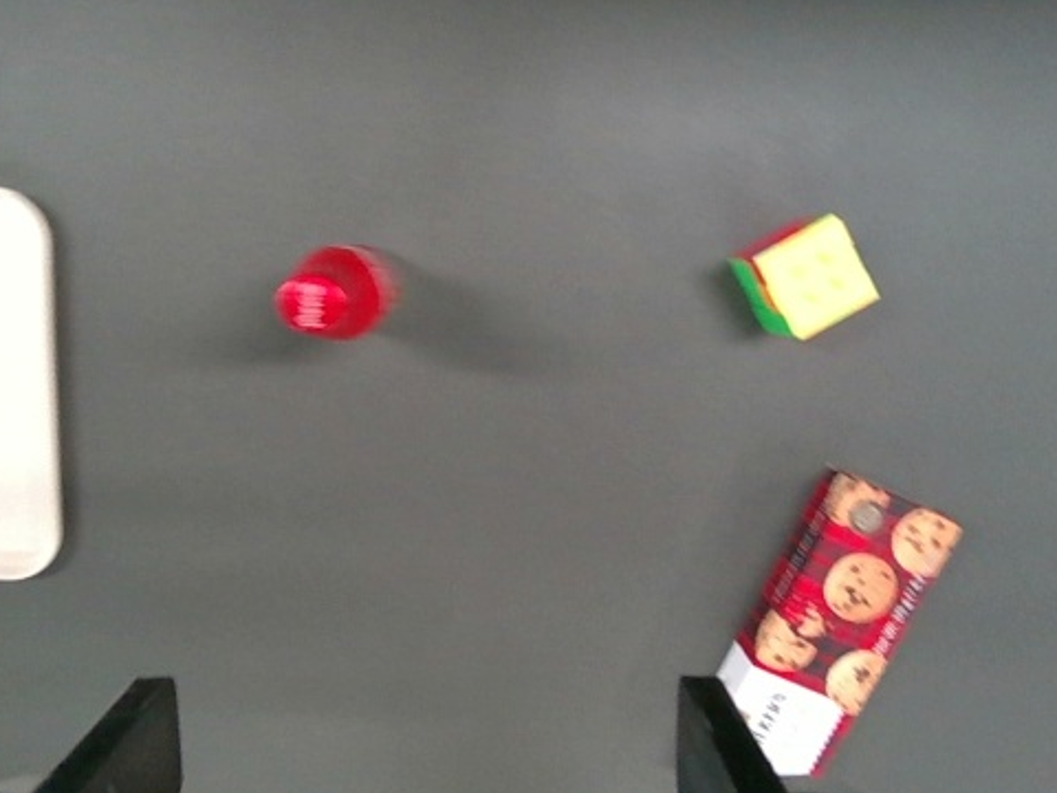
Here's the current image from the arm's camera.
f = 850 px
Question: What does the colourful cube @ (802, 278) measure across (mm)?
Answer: 68

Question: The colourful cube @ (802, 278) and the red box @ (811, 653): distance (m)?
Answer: 0.257

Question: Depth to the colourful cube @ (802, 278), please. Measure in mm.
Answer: 514

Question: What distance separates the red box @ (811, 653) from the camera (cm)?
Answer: 57.8

